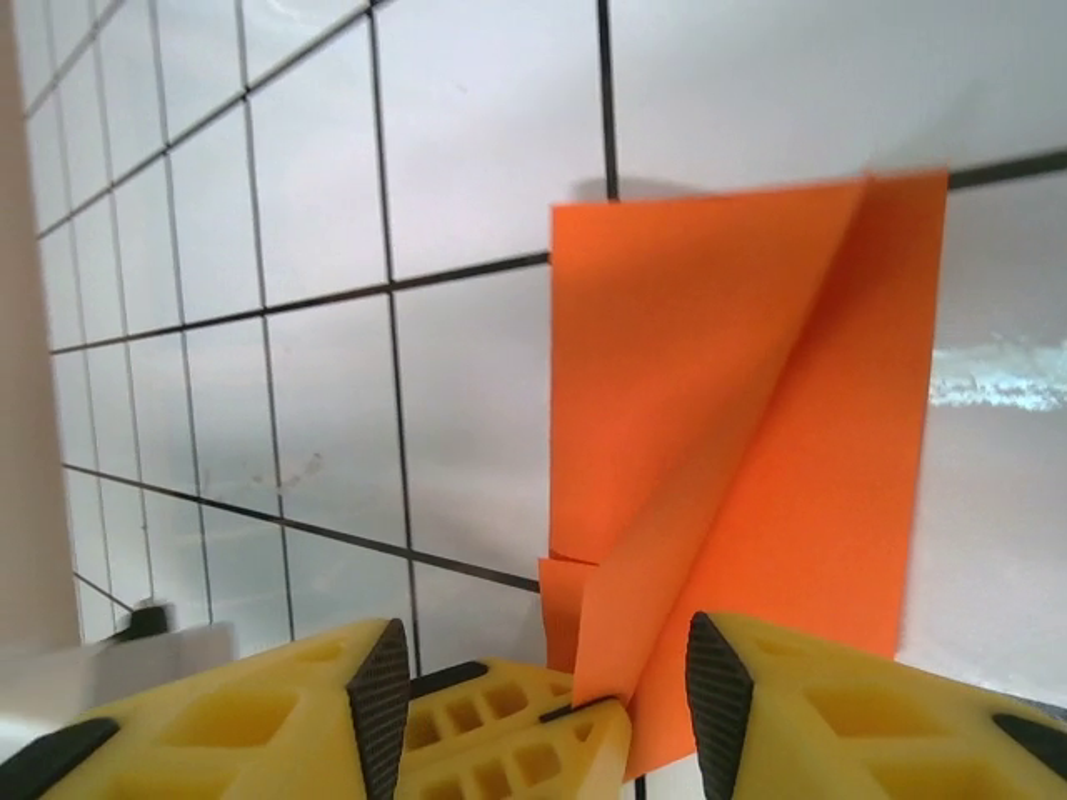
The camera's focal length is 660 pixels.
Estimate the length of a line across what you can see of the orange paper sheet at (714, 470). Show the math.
Physical size ≈ 9.6 cm
Endpoints: (553, 465), (916, 477)
Apparent size = √((916 − 553)² + (477 − 465)²) = 363 px
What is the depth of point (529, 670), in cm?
18.3
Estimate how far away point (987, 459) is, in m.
0.124
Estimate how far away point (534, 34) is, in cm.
18.7
